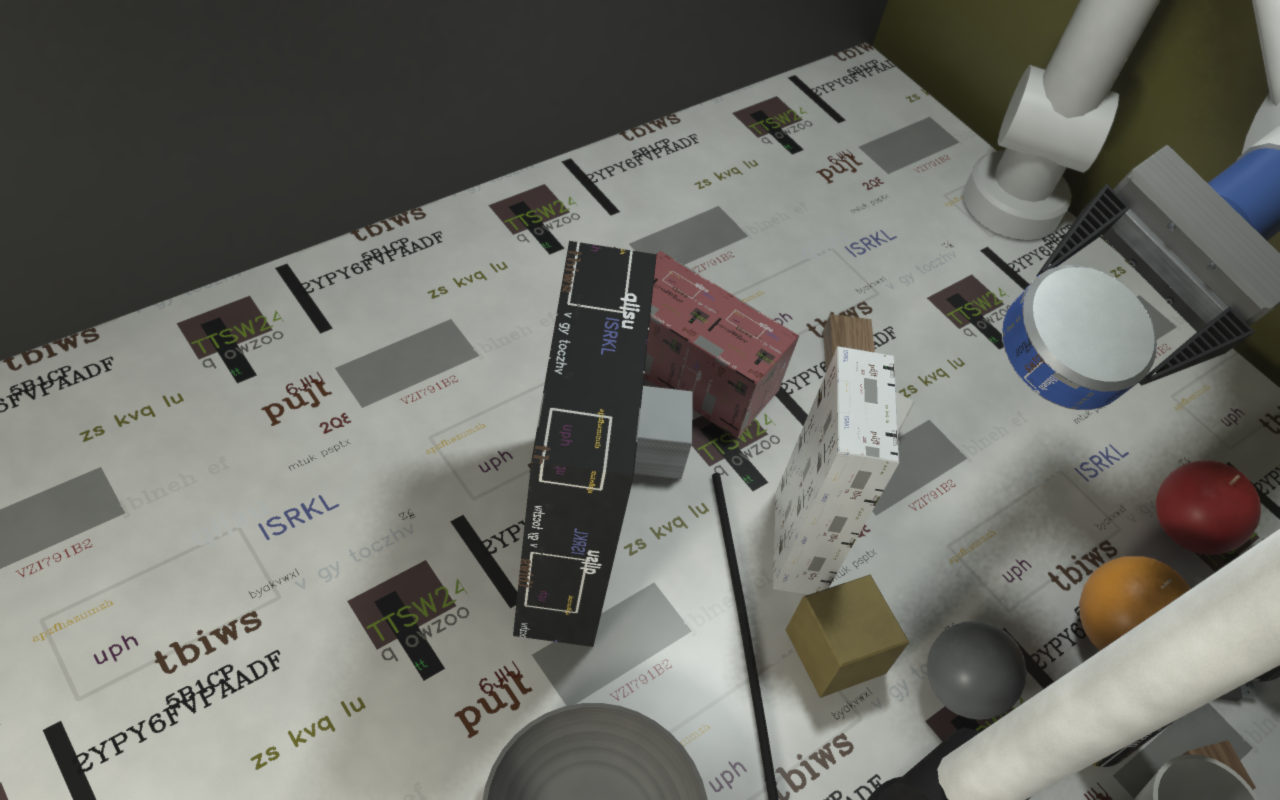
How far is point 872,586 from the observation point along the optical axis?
0.800 m

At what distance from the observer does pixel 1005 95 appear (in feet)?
3.975

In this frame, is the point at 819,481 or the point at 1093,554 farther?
the point at 1093,554

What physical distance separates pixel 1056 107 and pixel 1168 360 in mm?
418

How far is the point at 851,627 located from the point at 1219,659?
352 millimetres

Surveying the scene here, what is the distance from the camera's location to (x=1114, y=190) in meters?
0.737

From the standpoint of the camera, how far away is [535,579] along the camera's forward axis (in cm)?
73.2

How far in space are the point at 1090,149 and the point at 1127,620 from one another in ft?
1.478

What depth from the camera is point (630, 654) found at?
80.4cm

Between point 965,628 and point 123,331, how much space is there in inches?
26.90

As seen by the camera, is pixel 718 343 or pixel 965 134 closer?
pixel 718 343

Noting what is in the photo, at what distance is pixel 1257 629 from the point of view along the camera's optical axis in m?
0.419

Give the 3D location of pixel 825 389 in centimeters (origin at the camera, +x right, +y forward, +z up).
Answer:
(12.6, 77.7, 0.7)

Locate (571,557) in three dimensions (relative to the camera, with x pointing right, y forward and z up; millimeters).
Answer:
(-42, 706, -97)

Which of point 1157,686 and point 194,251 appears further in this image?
point 194,251

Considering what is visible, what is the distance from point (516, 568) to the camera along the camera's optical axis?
0.833m

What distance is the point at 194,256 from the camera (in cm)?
92.3
